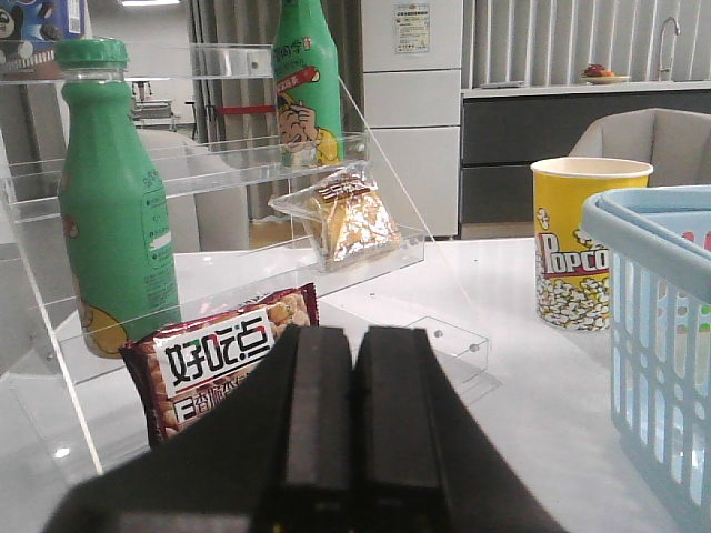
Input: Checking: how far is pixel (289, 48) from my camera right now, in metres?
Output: 0.521 m.
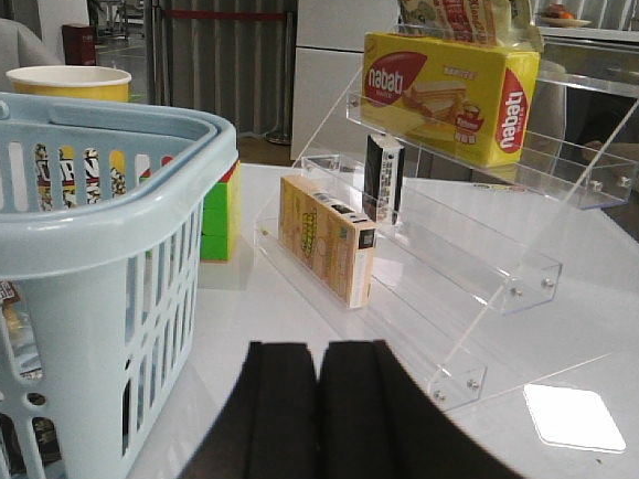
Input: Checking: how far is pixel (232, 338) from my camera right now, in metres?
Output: 0.454 m.
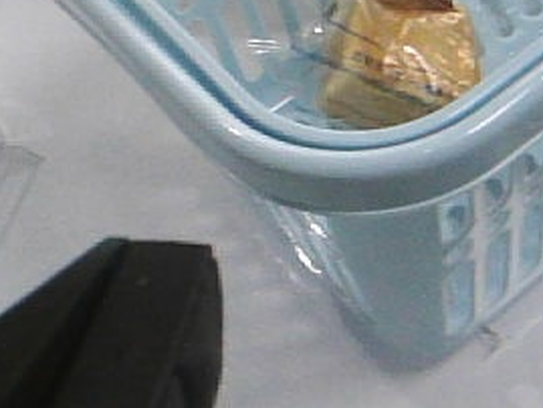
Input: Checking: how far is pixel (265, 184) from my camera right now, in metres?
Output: 0.272 m.
